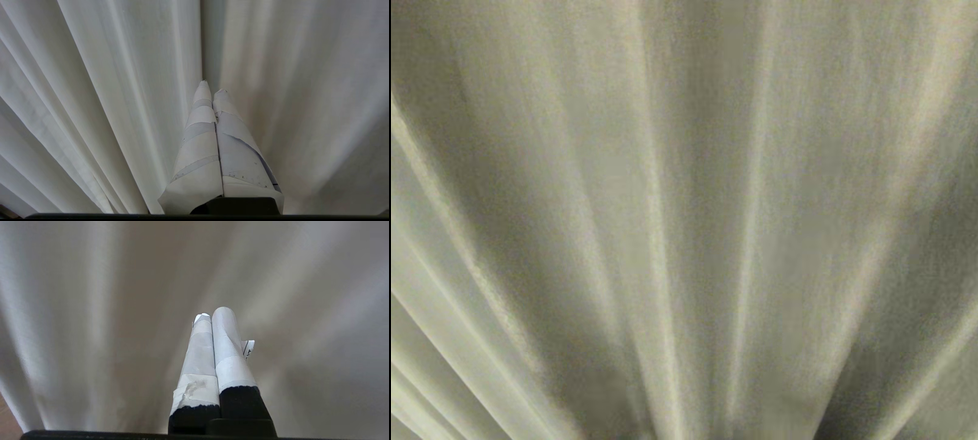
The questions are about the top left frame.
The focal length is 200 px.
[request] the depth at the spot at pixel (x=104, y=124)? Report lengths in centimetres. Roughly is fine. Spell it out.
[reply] Fifty-one centimetres
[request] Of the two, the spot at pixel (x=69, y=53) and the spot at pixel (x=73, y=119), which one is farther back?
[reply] The spot at pixel (x=73, y=119)
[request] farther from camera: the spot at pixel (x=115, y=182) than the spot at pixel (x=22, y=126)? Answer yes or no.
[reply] Yes
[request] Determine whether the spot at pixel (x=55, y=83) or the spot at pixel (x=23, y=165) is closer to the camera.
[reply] The spot at pixel (x=55, y=83)
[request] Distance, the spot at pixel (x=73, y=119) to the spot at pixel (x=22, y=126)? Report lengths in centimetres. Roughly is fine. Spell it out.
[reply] Thirteen centimetres
